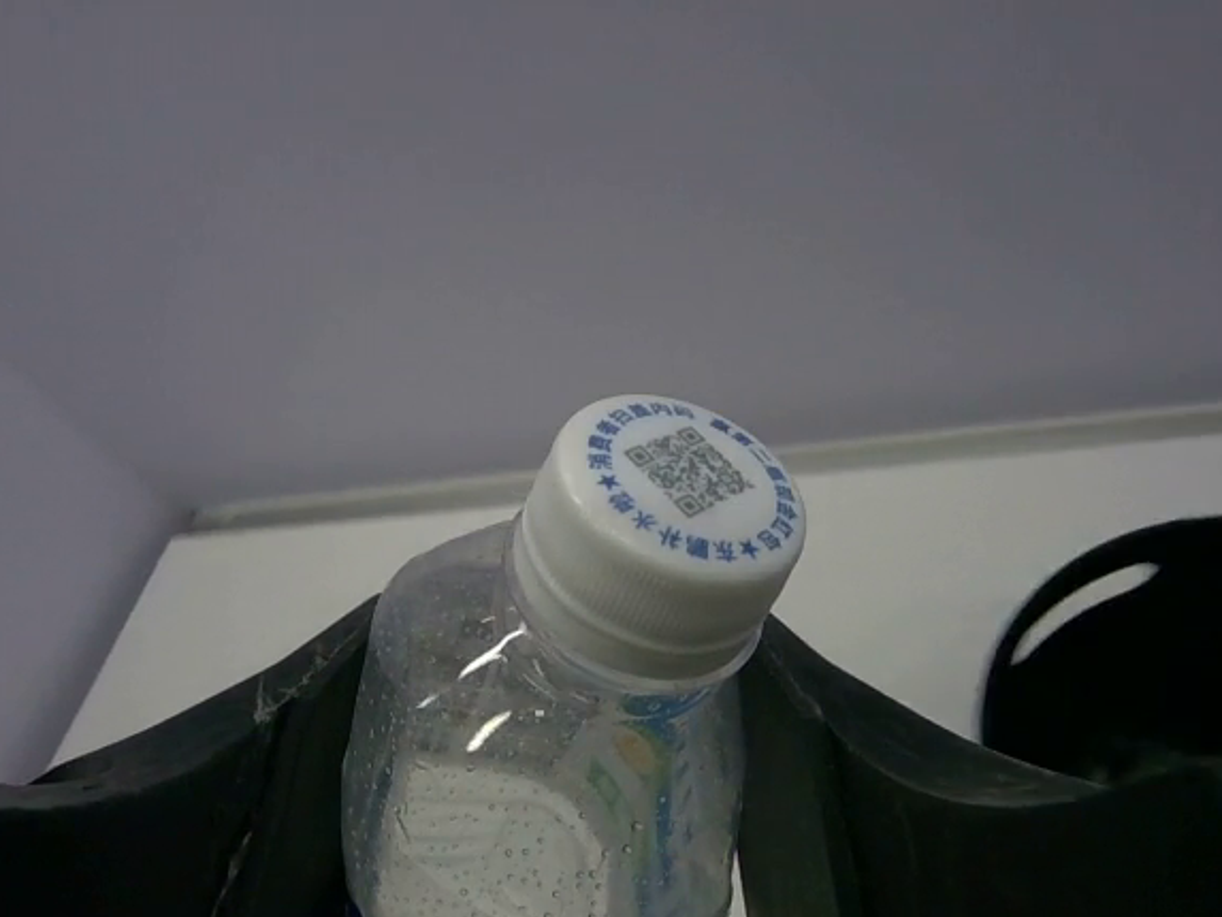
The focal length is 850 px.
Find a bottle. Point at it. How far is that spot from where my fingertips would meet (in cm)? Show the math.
Where the fingertips would meet: pixel (561, 610), depth ≈ 14.9 cm
Bottle: pixel (574, 794), depth ≈ 10.2 cm
Ahead = object depth - fingertip depth = 10.2 - 14.9 = -4.7 cm
Right of the fingertips ≈ 0.3 cm
Down from the fingertips ≈ 1.6 cm
Straight-line distance = √(ahead² + right² + down²) = √((-4.7)² + 0.3² + 1.6²) = 5.0 cm
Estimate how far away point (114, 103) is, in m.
0.54
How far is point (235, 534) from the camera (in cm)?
90.2
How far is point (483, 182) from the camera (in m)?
0.56
